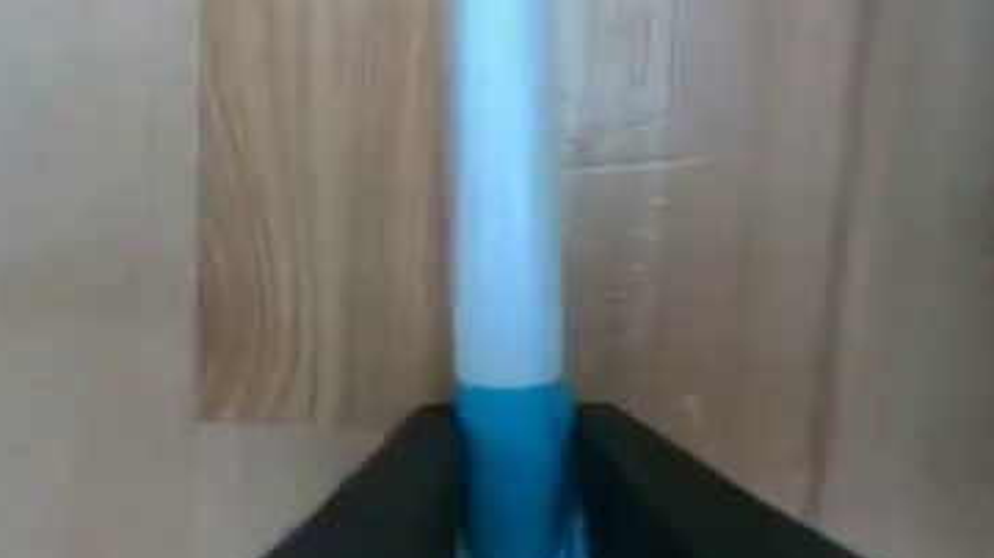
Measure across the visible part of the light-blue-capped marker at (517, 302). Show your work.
Real size ≈ 1.1 cm
Edge pixels: (453, 307), (561, 300)
Apparent size = √((561 − 453)² + (307 − 300)²) = 108 px
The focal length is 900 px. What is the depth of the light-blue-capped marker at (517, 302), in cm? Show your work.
Depth = focal length × real size ÷ apparent size = 900 × 1.1 ÷ 108 = 9.2 cm
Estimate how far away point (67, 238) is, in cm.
9.6
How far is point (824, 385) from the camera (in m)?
0.107
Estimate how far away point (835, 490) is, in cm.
10.9
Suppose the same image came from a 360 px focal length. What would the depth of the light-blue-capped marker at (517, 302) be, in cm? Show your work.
Depth = focal length × real size ÷ apparent size = 360 × 1.1 ÷ 108 = 3.7 cm
